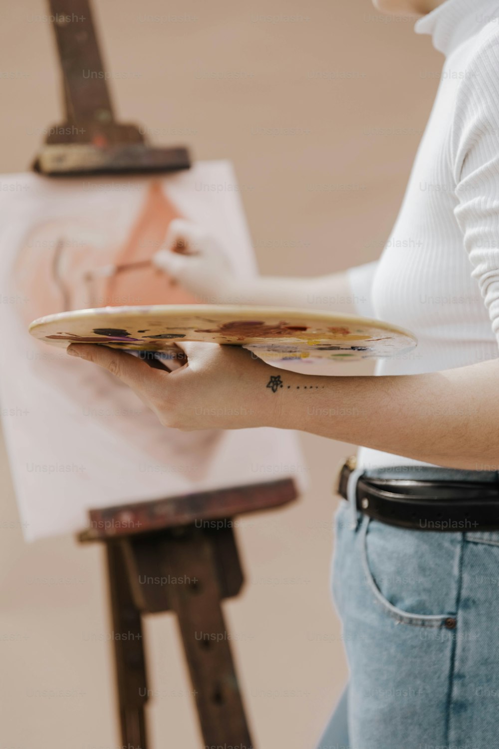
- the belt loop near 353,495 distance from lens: 1.13 meters
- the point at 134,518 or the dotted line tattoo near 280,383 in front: the dotted line tattoo near 280,383
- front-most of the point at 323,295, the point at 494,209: the point at 494,209
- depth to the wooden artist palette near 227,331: 0.89 meters
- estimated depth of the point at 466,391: 0.93 meters
